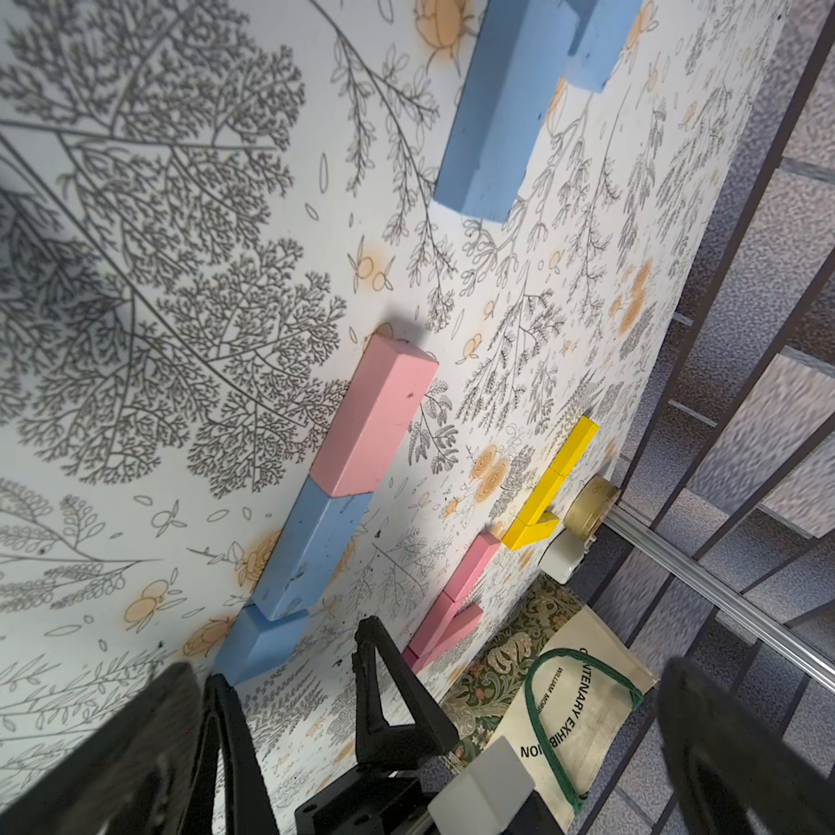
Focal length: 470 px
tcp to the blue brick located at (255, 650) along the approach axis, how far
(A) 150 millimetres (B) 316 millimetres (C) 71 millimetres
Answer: (C)
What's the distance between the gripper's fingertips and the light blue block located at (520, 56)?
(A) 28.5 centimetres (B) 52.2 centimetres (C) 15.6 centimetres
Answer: (C)
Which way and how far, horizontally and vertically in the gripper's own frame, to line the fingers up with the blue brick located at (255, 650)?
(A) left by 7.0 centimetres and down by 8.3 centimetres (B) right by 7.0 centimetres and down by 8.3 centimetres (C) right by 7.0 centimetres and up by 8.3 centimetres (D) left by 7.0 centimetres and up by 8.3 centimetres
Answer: (A)
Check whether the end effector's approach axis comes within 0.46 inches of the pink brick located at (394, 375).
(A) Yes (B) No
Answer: (B)
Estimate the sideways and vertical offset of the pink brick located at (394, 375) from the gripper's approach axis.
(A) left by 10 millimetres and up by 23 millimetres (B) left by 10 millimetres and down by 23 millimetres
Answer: (A)
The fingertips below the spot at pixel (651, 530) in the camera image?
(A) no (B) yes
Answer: (B)
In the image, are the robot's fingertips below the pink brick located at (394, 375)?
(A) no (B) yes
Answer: (B)
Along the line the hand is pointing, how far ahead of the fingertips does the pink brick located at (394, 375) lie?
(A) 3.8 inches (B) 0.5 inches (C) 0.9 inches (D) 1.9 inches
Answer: (A)
